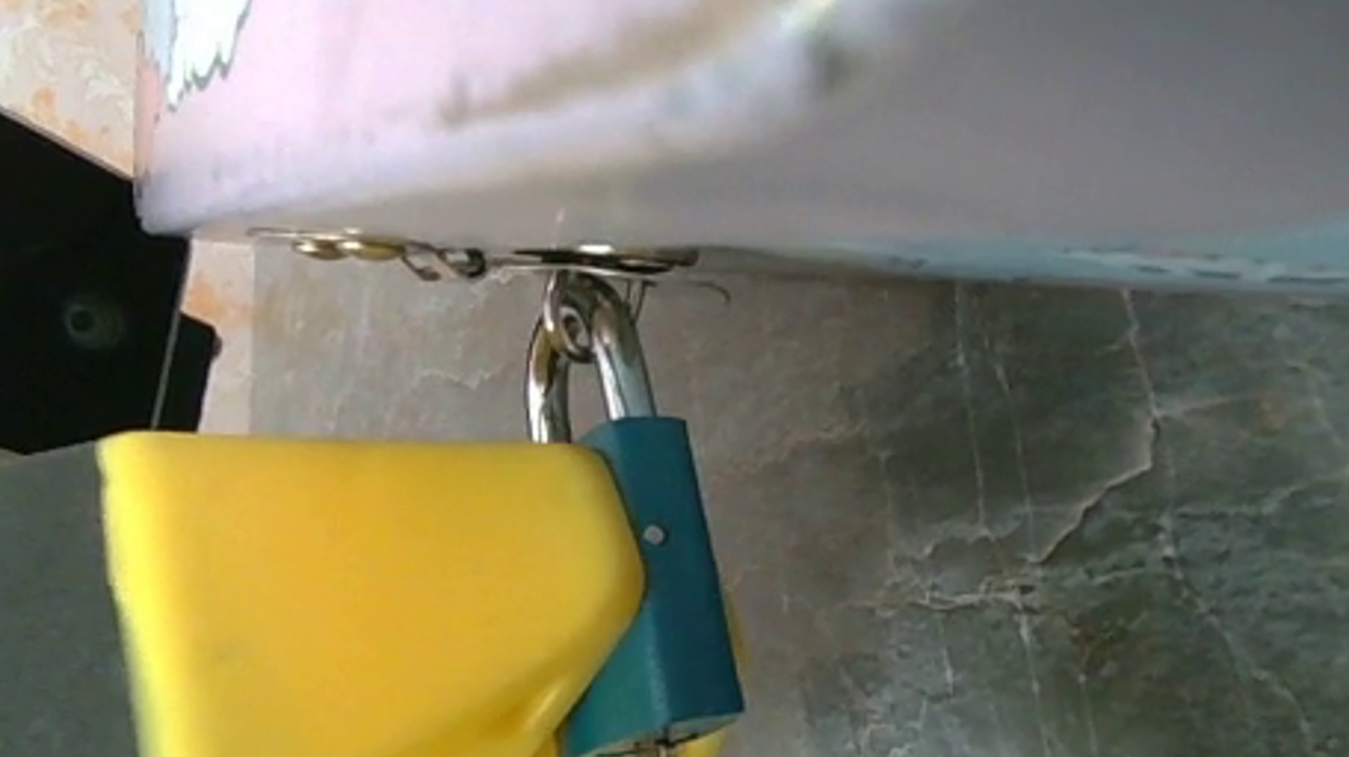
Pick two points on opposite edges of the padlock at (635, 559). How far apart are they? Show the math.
True span ≈ 4.0 cm
Edge pixels: (611, 287), (652, 746)
Span in the image = √((652 - 611)² + (746 - 287)²) = 461 px
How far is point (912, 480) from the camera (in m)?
0.128
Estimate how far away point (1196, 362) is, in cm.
9.6
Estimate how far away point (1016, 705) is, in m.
0.113
